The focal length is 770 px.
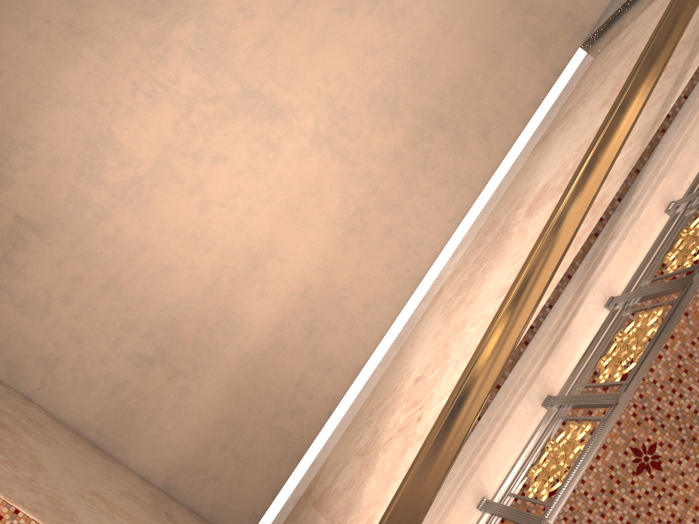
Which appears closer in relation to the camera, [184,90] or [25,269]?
[25,269]

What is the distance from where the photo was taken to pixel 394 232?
6.24 metres

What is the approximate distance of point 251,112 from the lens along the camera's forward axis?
245 inches

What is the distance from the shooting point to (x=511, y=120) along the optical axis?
21.6ft

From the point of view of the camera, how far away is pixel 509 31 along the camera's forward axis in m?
6.74

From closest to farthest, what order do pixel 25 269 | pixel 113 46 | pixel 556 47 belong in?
1. pixel 25 269
2. pixel 113 46
3. pixel 556 47

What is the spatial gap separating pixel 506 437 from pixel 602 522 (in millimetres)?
655

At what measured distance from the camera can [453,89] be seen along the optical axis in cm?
656

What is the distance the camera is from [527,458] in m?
2.62

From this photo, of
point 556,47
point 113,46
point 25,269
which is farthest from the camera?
point 556,47

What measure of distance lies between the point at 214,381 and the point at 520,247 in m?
2.65

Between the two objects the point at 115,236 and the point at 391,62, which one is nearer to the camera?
the point at 115,236

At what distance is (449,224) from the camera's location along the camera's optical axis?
6.34m

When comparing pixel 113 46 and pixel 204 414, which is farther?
pixel 113 46

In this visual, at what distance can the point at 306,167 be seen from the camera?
245 inches

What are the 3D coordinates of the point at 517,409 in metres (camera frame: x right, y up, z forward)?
(0.61, -0.53, 2.79)

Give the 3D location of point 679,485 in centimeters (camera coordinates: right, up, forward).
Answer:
(133, -90, 311)

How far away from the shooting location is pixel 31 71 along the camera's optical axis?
19.6 feet

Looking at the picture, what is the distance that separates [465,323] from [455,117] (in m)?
2.77

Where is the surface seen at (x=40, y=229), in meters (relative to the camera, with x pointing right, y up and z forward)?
(-2.31, 0.25, 5.76)

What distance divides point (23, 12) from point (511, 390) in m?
4.99

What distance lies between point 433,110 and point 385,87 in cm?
42

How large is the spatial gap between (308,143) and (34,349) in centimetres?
262
